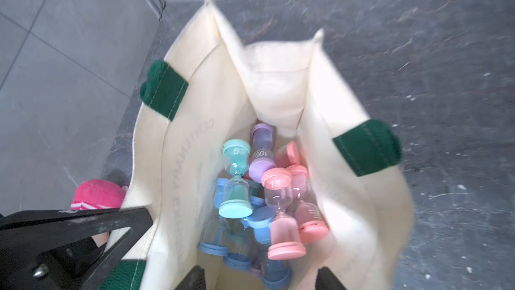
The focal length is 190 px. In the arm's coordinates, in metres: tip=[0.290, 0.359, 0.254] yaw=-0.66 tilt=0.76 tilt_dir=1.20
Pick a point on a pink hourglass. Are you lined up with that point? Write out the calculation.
Pink hourglass: pixel (280, 213)
Where the gripper would land if lowered vertically: (295, 245)
Gap right in the image ≈ -0.020 m
Gap up in the image ≈ 0.032 m
Image right, in the arm's axes = (cos(yaw), sin(yaw)) = (cos(-0.66), sin(-0.66)) = (0.790, -0.613)
Image up, in the arm's axes = (-sin(yaw), cos(yaw)) = (0.613, 0.790)
Move = gap right × image right + gap up × image up = -0.020 × (0.790, -0.613) + 0.032 × (0.613, 0.790) = (0.004, 0.038) m
Goal = tip + move = (0.290, 0.359) + (0.004, 0.038) = (0.294, 0.397) m
Length of the move = √(0.004² + 0.038²) = 0.038 m
Lined up (within 0.02 m)? 0.038 ≥ 0.02, so no
